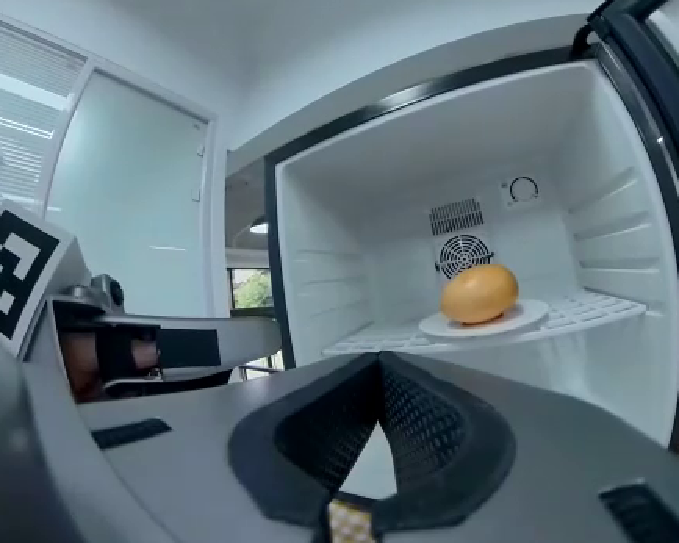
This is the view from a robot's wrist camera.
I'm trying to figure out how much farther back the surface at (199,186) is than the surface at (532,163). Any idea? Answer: 47.7 in
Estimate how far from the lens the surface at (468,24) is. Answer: 28.0 in
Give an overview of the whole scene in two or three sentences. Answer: A wide-angle view looks over a grey gripper with black fingers into an open, white-lined fridge, where a smooth orange-yellow item sits on a white plate on a rack. To the left are a frosted panel in a white frame, some blinds, and part of a black-and-white square marker. Greenery shows through a window in the background.
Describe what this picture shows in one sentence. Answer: A gripper's dark, textured fingers point toward an open small fridge that holds a rounded orange-yellow item on a white plate.
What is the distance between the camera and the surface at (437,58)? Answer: 34.9 in
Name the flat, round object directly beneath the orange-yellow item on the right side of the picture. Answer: It is a white plate.
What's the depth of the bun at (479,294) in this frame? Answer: 8.8 in
